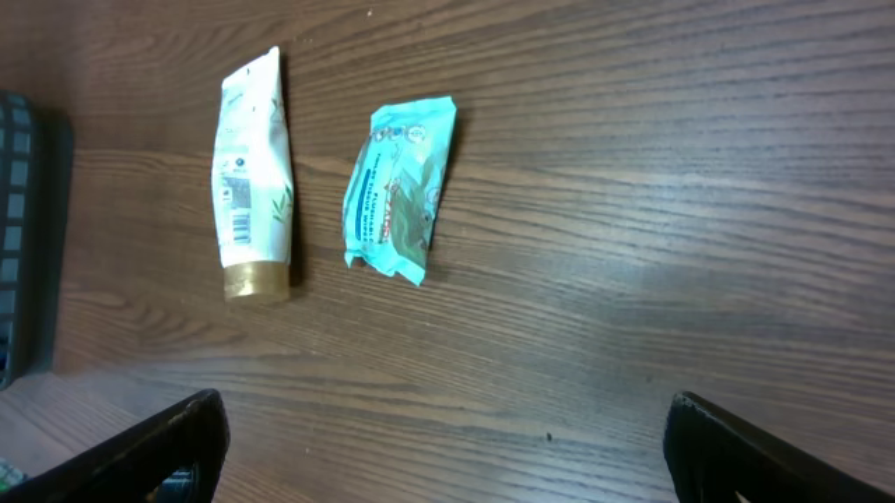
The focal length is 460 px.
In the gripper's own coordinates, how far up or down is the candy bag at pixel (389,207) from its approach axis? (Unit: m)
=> down: 0.025 meters
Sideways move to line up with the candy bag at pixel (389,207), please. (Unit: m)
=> left: 0.036 meters
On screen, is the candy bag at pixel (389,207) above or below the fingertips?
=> above
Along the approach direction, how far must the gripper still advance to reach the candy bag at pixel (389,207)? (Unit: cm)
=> approximately 20.4 centimeters
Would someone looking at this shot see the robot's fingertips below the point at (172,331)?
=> yes
